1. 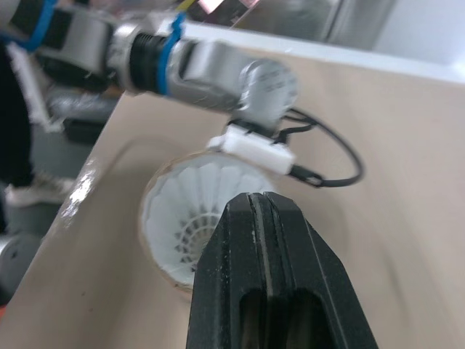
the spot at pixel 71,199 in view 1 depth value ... 29.0 cm
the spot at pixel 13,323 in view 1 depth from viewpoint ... 20.9 cm
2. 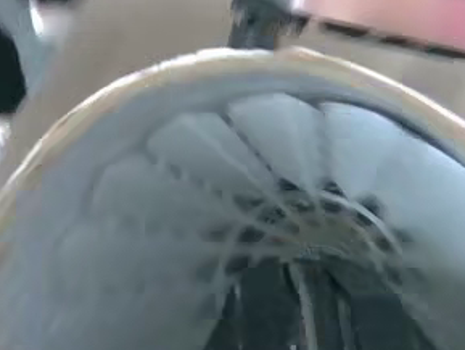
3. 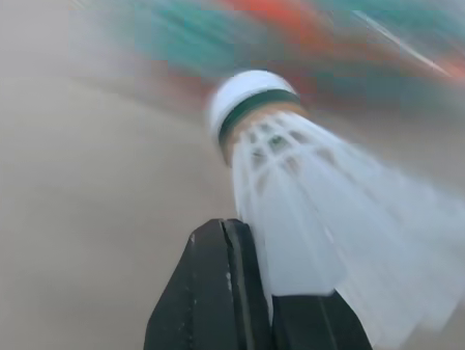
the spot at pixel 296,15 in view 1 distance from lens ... 87.9 cm
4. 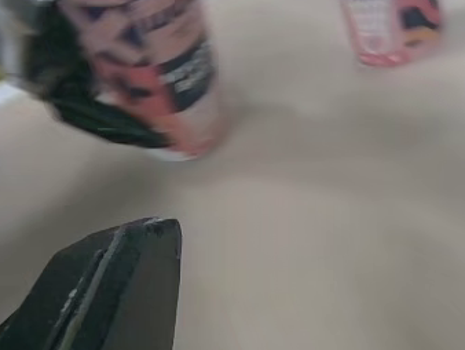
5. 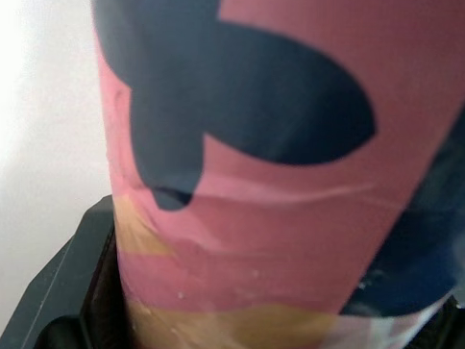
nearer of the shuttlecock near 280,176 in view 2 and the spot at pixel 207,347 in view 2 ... the spot at pixel 207,347 in view 2
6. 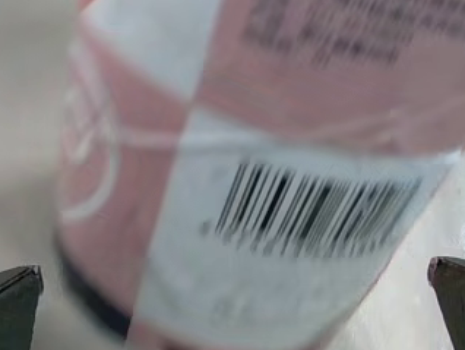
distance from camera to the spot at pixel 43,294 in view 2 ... 8.0 cm
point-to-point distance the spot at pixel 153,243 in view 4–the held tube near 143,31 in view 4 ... 22.3 cm
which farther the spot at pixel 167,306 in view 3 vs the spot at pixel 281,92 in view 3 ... the spot at pixel 281,92 in view 3
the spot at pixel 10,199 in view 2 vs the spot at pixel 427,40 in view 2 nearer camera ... the spot at pixel 10,199 in view 2
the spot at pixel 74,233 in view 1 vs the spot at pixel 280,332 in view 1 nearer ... the spot at pixel 280,332 in view 1
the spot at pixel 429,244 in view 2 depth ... 9.3 cm
